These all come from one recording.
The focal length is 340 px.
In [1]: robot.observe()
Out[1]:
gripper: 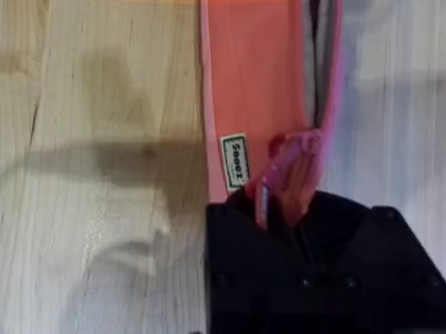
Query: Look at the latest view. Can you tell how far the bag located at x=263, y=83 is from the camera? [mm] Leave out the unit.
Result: 191
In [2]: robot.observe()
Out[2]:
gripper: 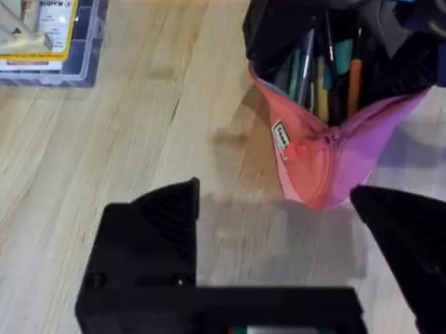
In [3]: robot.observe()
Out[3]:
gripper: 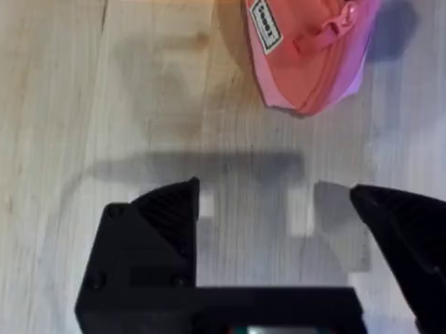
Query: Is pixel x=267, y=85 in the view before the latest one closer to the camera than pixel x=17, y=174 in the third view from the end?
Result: No
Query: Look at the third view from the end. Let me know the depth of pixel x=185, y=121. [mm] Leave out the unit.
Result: 261
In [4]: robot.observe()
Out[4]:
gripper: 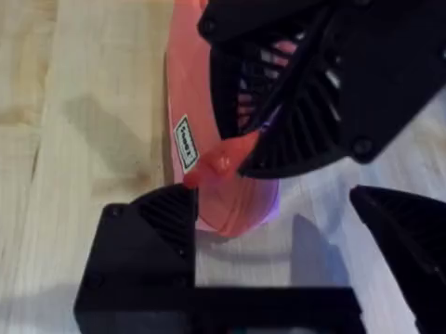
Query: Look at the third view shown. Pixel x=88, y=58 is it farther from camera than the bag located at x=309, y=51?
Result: Yes
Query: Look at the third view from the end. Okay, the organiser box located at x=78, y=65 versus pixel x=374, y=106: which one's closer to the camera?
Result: pixel x=374, y=106
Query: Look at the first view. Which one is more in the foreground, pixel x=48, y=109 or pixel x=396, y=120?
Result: pixel x=48, y=109
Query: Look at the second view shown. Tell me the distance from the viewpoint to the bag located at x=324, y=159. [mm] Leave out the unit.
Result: 293
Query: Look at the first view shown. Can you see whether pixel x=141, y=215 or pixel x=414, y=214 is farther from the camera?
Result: pixel x=414, y=214
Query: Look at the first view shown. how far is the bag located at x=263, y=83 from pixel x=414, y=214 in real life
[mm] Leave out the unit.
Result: 191
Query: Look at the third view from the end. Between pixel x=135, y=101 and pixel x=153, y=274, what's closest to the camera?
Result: pixel x=153, y=274
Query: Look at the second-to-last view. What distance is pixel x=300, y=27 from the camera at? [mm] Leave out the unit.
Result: 220
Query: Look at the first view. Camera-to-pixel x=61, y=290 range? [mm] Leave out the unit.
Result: 231
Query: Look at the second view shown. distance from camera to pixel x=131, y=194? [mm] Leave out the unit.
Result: 372
